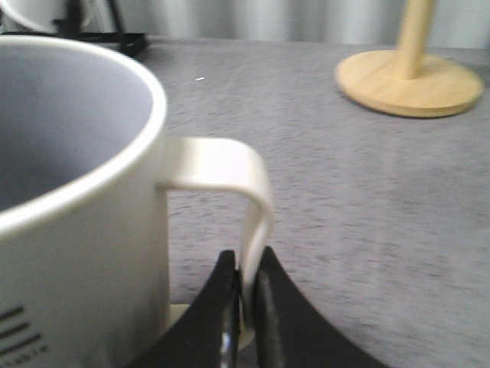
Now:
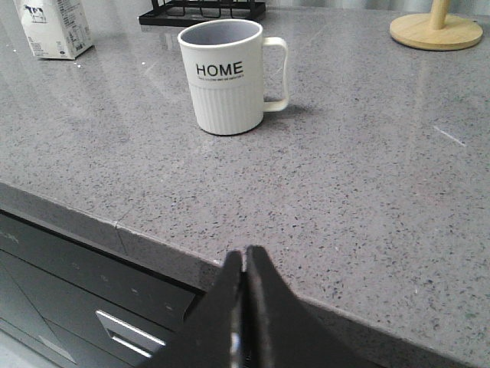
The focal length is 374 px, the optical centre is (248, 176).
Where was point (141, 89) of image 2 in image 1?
out of view
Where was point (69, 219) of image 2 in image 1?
out of view
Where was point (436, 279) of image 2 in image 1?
out of view
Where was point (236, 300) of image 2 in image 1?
on the gripper
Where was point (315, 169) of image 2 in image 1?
out of view
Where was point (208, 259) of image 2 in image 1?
out of view
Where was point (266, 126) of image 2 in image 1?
out of view
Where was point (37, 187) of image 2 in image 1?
out of view
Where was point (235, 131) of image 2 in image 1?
out of view
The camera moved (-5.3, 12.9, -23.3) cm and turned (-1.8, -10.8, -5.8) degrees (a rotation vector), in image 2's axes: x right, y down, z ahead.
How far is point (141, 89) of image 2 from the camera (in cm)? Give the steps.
Same point in image 1: out of view, so can't triangulate
Depth ≈ 51.0 cm
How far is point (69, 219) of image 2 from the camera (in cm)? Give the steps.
Same point in image 1: out of view, so can't triangulate
Depth ≈ 33.0 cm
